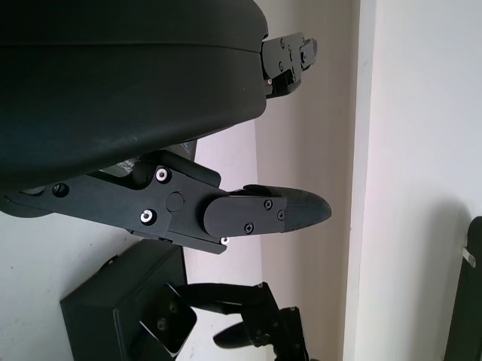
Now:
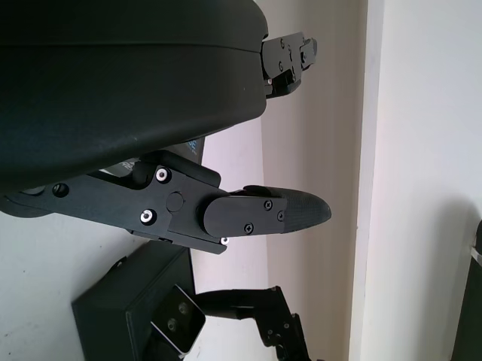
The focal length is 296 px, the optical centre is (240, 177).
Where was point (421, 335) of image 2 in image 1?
[414, 335]
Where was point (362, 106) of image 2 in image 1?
[355, 108]
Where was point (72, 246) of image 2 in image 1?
[62, 243]
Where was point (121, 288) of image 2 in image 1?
[111, 286]
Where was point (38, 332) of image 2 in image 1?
[26, 330]
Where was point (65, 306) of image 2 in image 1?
[54, 304]
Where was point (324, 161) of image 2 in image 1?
[318, 162]
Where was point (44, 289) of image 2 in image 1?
[32, 287]
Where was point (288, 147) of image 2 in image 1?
[282, 148]
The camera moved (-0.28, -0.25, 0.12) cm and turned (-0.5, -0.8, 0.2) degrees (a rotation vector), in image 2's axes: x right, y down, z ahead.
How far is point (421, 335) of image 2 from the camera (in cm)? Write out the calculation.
Same point in image 1: (414, 335)
Lens distortion: small
Corrected for the turn = (414, 335) rotated by (0.5, 0.8, -0.2) degrees = (419, 332)
Disparity in y = 332 - 335 = -3 px, too small to triangulate
Depth by eye ≈ 60.8 cm
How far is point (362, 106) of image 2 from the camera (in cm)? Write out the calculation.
Same point in image 1: (355, 108)
Lens distortion: small
Corrected for the turn = (355, 108) rotated by (0.5, 0.8, -0.2) degrees = (360, 104)
Disparity in x = 360 - 362 = -2 px, too small to triangulate
Depth by eye ≈ 47.3 cm
